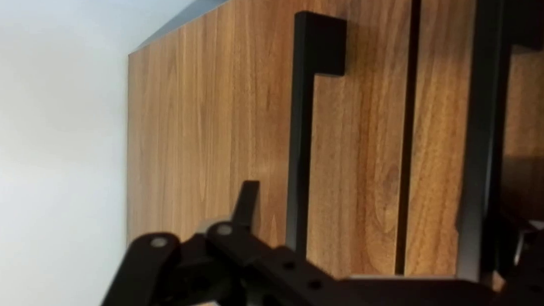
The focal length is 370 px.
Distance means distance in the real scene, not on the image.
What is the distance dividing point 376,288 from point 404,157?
4.25 inches

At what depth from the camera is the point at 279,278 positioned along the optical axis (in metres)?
0.086

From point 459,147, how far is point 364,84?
2.62 inches

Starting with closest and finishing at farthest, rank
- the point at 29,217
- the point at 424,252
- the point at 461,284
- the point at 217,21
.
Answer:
the point at 461,284 < the point at 424,252 < the point at 217,21 < the point at 29,217

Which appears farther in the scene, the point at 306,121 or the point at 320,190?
the point at 320,190

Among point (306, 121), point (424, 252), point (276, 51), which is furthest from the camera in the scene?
point (276, 51)

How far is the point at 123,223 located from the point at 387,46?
641mm

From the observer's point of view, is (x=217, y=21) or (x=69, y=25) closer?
(x=217, y=21)

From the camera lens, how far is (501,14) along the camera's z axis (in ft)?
0.383

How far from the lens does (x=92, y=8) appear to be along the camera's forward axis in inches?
25.68

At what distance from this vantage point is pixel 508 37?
119 millimetres

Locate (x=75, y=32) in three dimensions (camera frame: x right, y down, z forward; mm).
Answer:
(-335, -206, 641)

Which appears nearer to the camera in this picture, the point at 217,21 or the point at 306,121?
the point at 306,121

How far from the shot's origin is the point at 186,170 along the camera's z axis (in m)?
0.439

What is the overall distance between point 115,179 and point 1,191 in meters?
0.165

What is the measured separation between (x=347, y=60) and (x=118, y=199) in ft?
1.958

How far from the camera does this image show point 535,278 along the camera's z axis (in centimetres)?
8.4

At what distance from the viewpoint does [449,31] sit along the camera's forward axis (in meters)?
0.164

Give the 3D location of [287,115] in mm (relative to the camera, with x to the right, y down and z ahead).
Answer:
(12, -27, 267)

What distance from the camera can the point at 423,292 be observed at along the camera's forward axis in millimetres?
89

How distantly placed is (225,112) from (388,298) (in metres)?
0.282

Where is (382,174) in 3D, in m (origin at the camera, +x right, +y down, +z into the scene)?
(0.060, 0.012, 0.197)

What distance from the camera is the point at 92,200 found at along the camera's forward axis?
2.203ft
